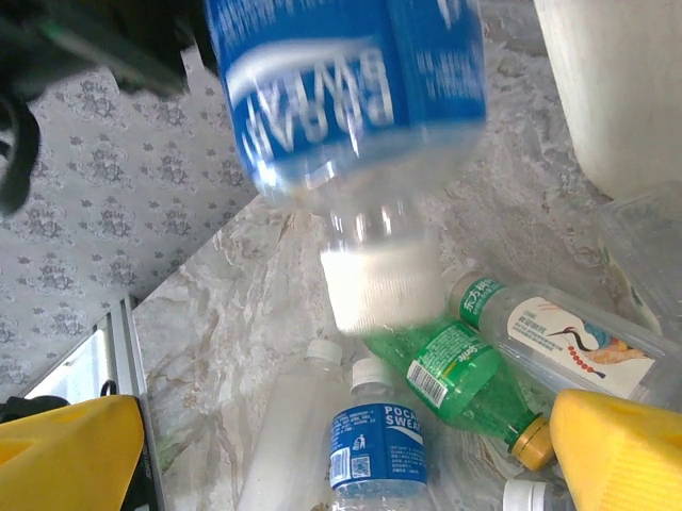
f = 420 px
- Is pixel <653, 200> or pixel <357, 121> the nearer one?
- pixel <357, 121>
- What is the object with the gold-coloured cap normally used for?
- It is normally used for holding a drink.
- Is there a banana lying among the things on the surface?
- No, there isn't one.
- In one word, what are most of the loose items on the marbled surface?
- Bottles
- Guess how far the Pocari bottle at <378, 448> is from the lens.
- 10.1 inches
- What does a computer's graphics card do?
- It processes and produces the images shown on the screen.
